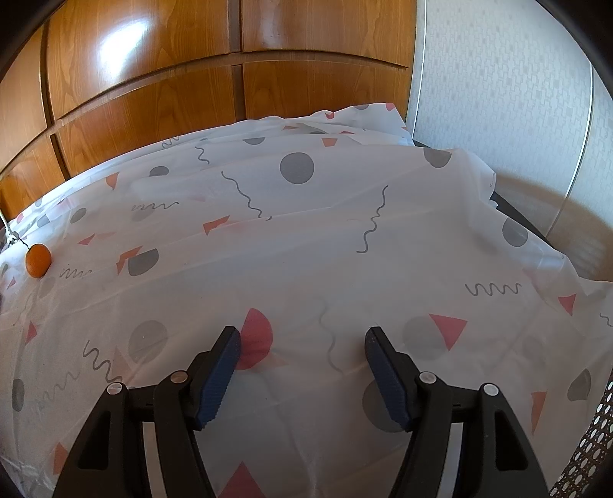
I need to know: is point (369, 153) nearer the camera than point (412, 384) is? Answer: Nope
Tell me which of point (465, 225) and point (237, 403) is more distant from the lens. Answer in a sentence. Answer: It's point (465, 225).
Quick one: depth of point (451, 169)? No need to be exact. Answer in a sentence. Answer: Point (451, 169) sits about 7 inches away.
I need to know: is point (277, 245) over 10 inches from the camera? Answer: Nope
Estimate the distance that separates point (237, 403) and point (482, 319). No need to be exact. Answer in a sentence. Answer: The distance is about 6 inches.
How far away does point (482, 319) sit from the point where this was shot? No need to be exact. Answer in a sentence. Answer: It's about 5 inches away.
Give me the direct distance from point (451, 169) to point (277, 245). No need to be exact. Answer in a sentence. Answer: That's roughly 7 inches.
